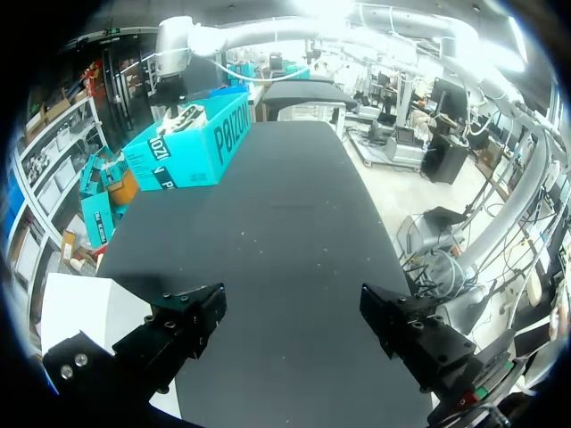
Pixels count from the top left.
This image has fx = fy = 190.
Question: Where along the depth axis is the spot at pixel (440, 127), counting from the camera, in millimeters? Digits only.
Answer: 1311

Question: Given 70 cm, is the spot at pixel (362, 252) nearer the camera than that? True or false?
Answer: True.

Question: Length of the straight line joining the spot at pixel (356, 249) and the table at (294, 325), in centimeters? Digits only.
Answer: 17.5

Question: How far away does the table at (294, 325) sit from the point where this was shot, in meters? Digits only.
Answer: 0.241

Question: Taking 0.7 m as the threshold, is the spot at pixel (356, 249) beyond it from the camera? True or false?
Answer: False.

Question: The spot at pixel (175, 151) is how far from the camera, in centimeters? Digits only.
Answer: 35.8

